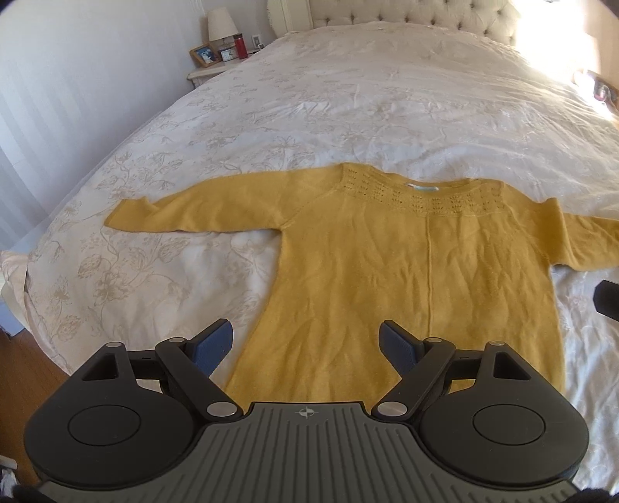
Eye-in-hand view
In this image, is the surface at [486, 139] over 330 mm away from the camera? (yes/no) yes
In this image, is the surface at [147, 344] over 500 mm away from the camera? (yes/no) no
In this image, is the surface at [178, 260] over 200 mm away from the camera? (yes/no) yes
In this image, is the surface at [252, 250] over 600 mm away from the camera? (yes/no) no
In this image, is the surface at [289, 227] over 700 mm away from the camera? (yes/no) no
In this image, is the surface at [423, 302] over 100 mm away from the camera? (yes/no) yes
